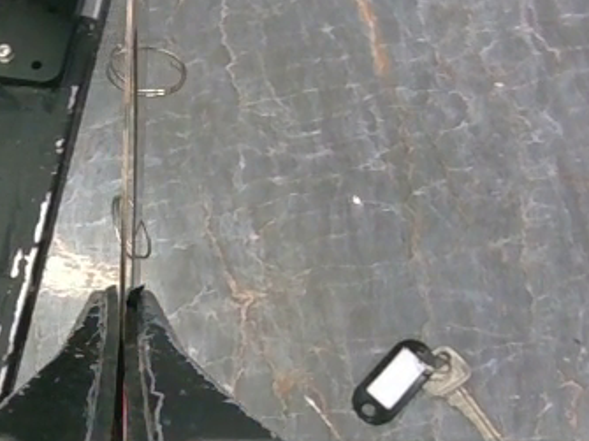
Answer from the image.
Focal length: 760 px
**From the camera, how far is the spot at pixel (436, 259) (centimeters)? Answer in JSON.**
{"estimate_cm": 41.6}

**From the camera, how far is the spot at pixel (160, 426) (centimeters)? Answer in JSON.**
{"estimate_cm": 8.1}

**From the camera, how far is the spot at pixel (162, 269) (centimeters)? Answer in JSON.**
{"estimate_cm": 40.1}

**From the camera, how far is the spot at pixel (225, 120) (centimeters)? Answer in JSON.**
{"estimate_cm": 43.4}

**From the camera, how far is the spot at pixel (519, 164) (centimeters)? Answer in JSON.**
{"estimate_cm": 43.8}

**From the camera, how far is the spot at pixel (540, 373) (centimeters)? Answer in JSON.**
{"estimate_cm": 40.1}

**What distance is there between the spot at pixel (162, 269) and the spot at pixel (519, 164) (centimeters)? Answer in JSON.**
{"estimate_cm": 19.8}

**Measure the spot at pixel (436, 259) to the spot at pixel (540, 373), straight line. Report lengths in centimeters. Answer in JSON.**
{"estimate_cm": 7.2}

